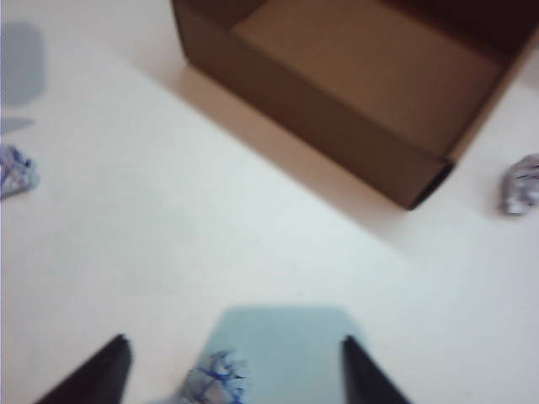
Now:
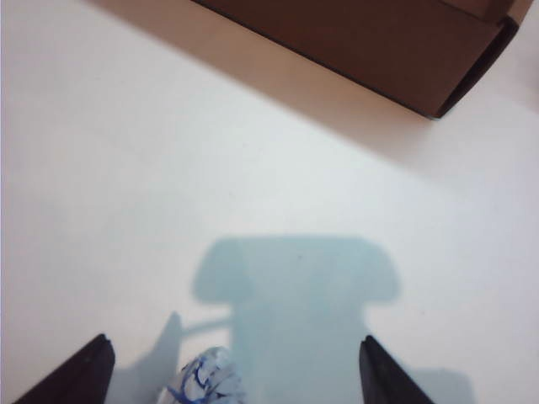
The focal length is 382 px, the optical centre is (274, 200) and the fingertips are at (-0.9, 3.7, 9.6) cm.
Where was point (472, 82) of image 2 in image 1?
[431, 192]
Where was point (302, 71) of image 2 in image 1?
[315, 159]
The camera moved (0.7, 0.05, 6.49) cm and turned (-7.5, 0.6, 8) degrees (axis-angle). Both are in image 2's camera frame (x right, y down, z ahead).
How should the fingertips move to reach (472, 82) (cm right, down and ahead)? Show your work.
Match in image 1: (431, 192)
Lens distortion: small
With the camera's turn undone = (431, 192) rotated by (7.5, -0.6, -8) degrees = (423, 120)
Parallax in x = 423 − 472 = -49 px
Pixels from centre = 423 − 274 = 149 px
Depth = (focal length × move right − pixels from centre × move ahead) / parallax = (382 × 0.7 − 149 × 6.49) / (-49) = (267.4 − 967.01) / (-49) = -699.61 / (-49) = 14.3 cm
Right of the camera = (x − centre x) × depth / focal length = (472 − 274) × 14.3 / 382 = 7.4 cm
Down from the camera = (y − centre y) × depth / focal length = (82 − 200) × 14.3 / 382 = -4.4 cm
Offset = (right, down, depth) − fingertips = (7.4, -4.4, 14.3) − (-0.9, 3.7, 9.6) = (8.3, -8.1, 4.7) cm
Between the fingers? no
